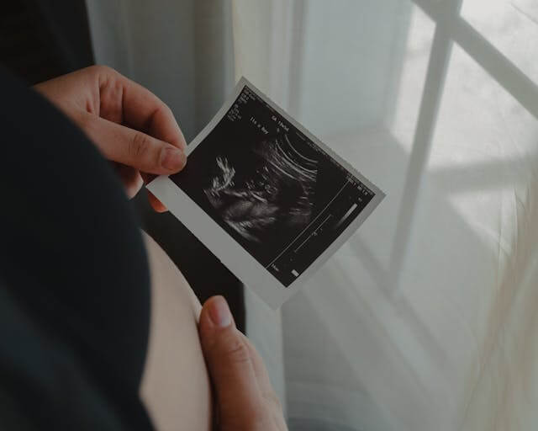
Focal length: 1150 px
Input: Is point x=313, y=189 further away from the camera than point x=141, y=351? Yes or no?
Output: Yes
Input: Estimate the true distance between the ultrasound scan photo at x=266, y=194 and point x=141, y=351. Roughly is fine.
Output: Around 0.28 meters, point to point.
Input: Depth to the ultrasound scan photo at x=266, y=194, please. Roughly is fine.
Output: It's 0.64 meters away.
